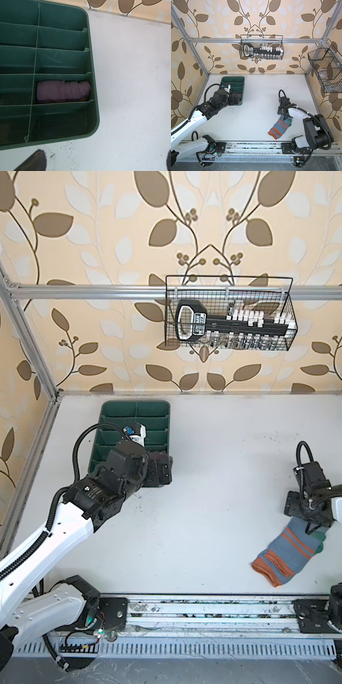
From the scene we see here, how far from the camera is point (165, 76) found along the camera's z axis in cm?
39.5

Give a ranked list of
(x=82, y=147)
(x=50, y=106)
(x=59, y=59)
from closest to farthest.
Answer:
(x=50, y=106)
(x=82, y=147)
(x=59, y=59)

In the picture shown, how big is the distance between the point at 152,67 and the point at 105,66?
173 millimetres

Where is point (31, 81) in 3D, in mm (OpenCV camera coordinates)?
(-110, -8, 285)

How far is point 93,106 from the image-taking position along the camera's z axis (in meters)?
0.247

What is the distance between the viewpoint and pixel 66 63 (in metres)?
0.336

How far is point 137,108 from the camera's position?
335mm

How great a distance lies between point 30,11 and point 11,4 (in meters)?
0.038

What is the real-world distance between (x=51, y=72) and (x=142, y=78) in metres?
0.273

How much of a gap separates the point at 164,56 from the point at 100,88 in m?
0.295

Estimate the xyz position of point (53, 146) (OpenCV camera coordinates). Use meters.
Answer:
(-0.065, 0.122, 0.280)

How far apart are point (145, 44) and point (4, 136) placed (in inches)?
19.01

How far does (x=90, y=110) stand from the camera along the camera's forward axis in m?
0.270

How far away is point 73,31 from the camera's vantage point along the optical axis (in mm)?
320

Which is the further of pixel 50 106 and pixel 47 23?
pixel 47 23

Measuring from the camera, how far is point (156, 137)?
12.13 inches

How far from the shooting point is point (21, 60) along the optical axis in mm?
321

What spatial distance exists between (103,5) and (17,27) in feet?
1.095

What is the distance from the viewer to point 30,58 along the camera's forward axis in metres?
0.316

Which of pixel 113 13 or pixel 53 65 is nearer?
pixel 53 65

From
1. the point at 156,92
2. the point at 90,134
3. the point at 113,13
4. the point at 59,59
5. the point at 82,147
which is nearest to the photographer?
the point at 90,134

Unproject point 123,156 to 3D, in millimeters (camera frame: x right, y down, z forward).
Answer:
(92, 159, 284)
